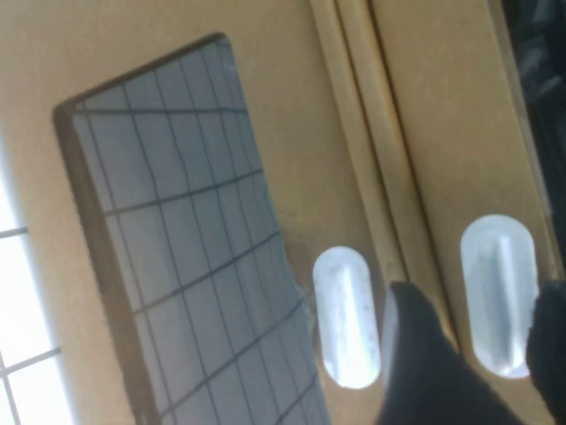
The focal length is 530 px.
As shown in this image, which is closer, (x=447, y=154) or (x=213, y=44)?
(x=447, y=154)

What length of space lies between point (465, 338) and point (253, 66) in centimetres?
9.4

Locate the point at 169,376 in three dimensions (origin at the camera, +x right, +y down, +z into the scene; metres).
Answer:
(-0.040, 0.059, 0.200)

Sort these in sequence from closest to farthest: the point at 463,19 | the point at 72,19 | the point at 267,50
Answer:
the point at 463,19
the point at 267,50
the point at 72,19

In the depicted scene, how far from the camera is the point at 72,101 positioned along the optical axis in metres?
0.189

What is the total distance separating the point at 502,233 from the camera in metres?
0.125

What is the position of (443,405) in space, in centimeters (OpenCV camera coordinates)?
(2.1, 2.4, 6.9)

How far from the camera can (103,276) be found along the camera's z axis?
193 mm

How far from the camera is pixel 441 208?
0.136 meters

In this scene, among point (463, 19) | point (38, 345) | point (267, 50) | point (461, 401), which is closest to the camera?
point (461, 401)

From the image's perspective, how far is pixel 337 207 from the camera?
0.482ft

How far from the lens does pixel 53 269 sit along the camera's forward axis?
0.202 m

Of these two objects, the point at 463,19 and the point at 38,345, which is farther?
the point at 38,345

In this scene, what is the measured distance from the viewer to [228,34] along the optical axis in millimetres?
156

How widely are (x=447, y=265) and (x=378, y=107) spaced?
0.144 feet

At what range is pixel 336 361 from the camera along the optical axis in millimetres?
146

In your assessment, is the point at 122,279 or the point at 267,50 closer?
the point at 267,50

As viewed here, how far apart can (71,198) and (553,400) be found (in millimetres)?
161

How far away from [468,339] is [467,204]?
0.034 meters

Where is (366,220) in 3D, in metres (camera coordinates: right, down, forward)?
(0.024, 0.001, 0.143)

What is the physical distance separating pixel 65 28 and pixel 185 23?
0.050 m

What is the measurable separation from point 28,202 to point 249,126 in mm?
101

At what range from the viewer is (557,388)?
10.8cm
